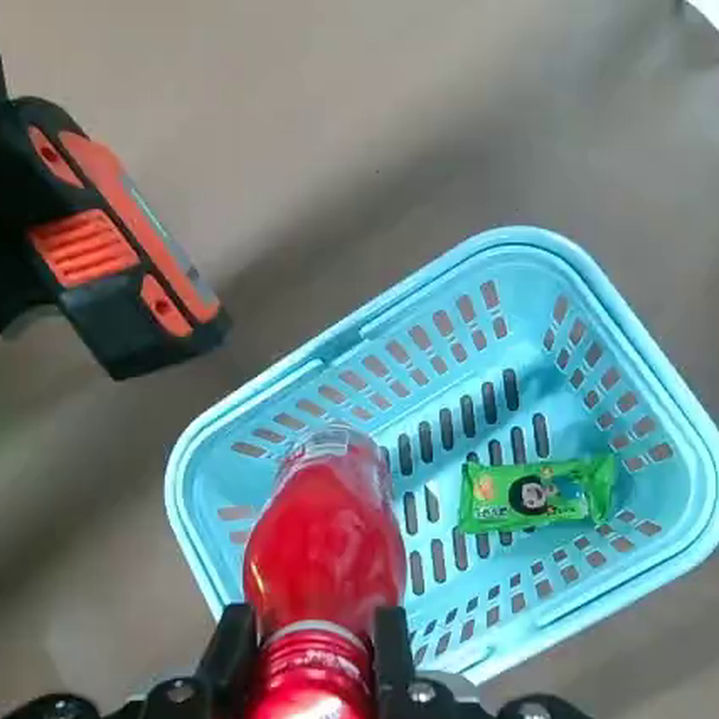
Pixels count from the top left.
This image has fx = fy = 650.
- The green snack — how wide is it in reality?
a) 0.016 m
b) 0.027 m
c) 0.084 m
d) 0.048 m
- d
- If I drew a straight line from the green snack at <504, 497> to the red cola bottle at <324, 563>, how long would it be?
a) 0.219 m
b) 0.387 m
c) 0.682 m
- b
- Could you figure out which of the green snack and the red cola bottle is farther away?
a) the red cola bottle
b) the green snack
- b
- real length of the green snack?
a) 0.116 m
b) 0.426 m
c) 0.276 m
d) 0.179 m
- a
